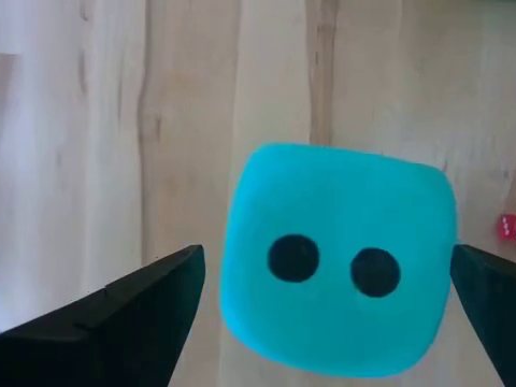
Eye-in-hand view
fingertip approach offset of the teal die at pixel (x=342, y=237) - 14 millimetres
